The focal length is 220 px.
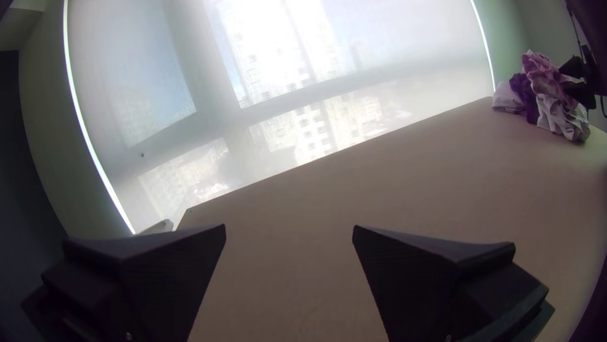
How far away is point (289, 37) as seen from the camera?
0.572 meters

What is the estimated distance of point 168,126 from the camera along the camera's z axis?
24.03 inches

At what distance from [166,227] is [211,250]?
429mm

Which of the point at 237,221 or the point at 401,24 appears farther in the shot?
the point at 401,24

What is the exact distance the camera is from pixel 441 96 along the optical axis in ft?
2.277

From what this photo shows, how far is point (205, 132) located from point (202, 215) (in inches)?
11.90

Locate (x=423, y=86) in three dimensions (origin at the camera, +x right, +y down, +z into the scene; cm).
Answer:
(52.0, -34.1, 67.3)

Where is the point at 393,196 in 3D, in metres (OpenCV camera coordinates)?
(0.156, 0.032, 0.297)

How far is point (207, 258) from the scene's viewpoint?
85 millimetres

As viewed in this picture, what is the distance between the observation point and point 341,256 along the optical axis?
0.234 m

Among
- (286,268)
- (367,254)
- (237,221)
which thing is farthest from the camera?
(237,221)

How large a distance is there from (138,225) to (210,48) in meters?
0.708

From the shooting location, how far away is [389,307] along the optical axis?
70mm

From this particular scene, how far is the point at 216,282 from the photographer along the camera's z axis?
250 millimetres

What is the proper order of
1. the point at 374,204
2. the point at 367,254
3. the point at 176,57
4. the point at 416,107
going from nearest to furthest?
the point at 367,254 → the point at 374,204 → the point at 176,57 → the point at 416,107

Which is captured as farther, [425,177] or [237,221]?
[237,221]

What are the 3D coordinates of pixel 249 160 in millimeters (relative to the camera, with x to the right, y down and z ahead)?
(-124, -47, 688)

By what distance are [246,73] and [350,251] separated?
569 mm

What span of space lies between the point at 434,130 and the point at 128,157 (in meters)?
0.951

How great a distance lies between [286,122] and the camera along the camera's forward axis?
2.179 feet

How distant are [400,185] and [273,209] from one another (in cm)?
21.9

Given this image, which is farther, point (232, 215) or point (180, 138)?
point (180, 138)

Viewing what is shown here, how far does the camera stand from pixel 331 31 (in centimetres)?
57.8
